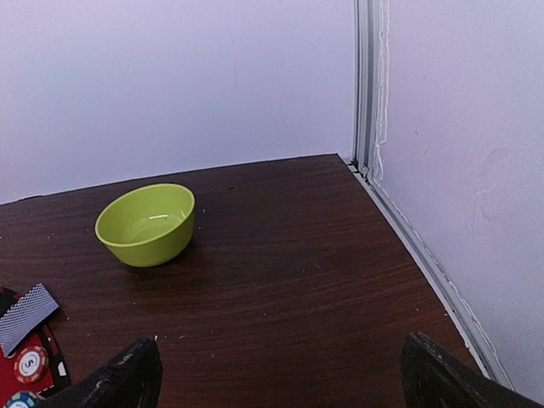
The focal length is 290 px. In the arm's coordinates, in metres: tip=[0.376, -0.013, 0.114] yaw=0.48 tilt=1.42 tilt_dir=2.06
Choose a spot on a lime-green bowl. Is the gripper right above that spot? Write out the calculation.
Lime-green bowl: at (146, 227)
Going straight down, the gripper lands: below the picture
Error right in the picture ≈ -0.163 m
Error up in the picture ≈ 0.205 m
Picture right, in the arm's axes = (cos(yaw), sin(yaw)) = (cos(0.48), sin(0.48)) = (0.887, 0.462)
Picture up, in the arm's axes = (-sin(yaw), cos(yaw)) = (-0.462, 0.887)
Move = error right * picture right + error up * picture up = -0.163 * (0.887, 0.462) + 0.205 * (-0.462, 0.887) = (-0.239, 0.107) m
Goal = tip + move = (0.376, -0.013) + (-0.239, 0.107) = (0.137, 0.094) m
Length of the move = sqrt((-0.239)^2 + 0.107^2) = 0.262 m
Lined up (within 0.02 m)? 0.262 >= 0.02, so no
